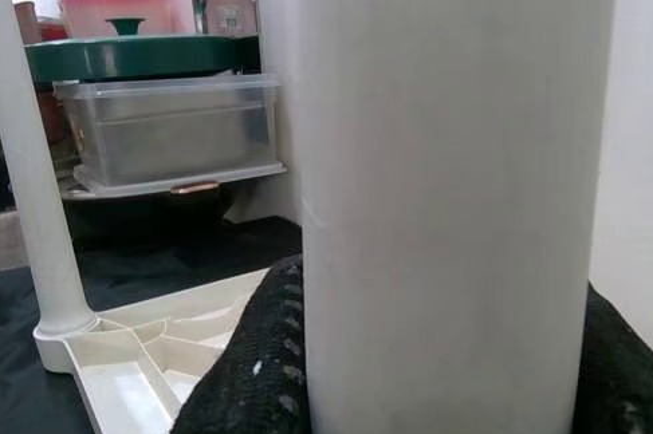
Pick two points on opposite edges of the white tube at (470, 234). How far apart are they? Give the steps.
Physical size ~ 3.1 cm
Opposite edges: (305, 231), (589, 237)
Apparent size = sqrt((589 - 305)**2 + (237 - 231)**2) = 284 px
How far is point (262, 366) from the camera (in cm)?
6.2
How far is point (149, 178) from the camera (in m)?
0.620
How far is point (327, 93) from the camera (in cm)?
5.6
